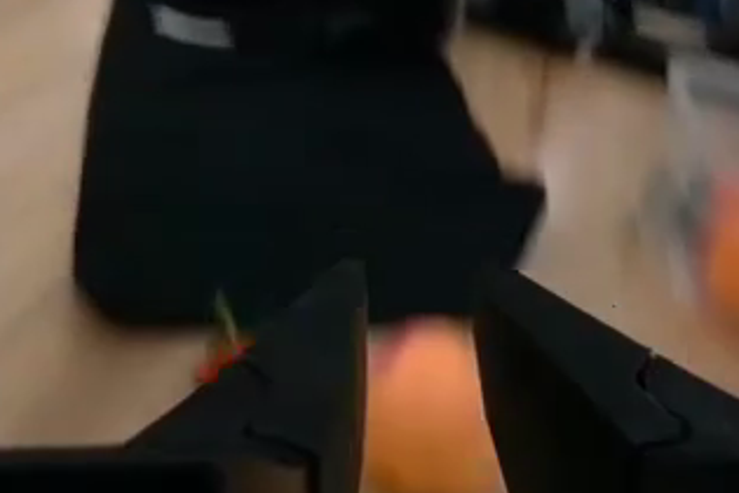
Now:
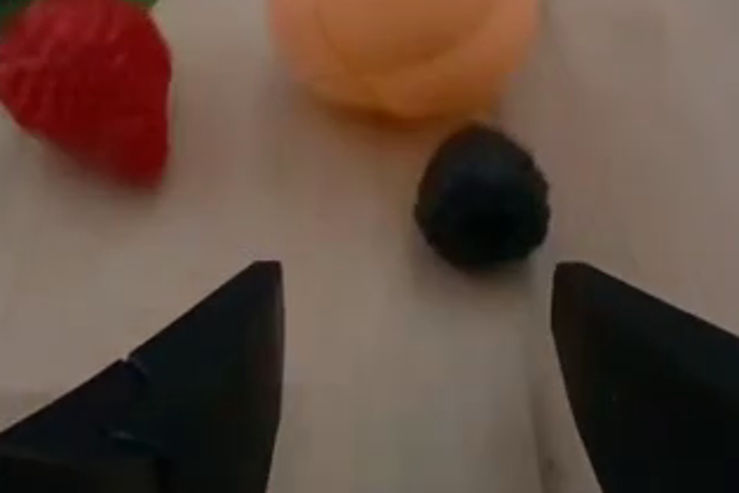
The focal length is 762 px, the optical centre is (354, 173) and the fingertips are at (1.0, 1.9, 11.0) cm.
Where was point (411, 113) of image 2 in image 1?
[411, 485]
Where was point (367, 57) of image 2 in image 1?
[394, 450]
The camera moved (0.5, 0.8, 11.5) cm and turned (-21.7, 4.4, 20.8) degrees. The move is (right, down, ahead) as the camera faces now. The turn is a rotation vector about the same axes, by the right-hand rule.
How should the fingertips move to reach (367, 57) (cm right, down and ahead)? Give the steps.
Same point in image 1: (394, 450)
Lens distortion: small
Corrected for the turn = (394, 450) rotated by (21.7, -4.4, -20.8) degrees = (375, 136)
Parallax in y = 136 - 57 = 79 px
Pixels from centre = 136 - 173 = -37 px
Depth = (focal length × move down - pixels from centre × move ahead) / parallax = (762 × 0.8 - (-37) × 11.5) / 79 = (609.6 - (-425.5)) / 79 = 1035.1 / 79 = 13.1 cm
Right of the camera = (x - centre x) × depth / focal length = (367 - 354) × 13.1 / 762 = 0.2 cm
Down from the camera = (y - centre y) × depth / focal length = (57 - 173) × 13.1 / 762 = -2.0 cm
From the fingertips = (right, down, depth) - fingertips = (0.2, -2.0, 13.1) - (1.0, 1.9, 11.0) = (-0.8, -3.9, 2.1) cm
Is that point where the fingertips would close? no
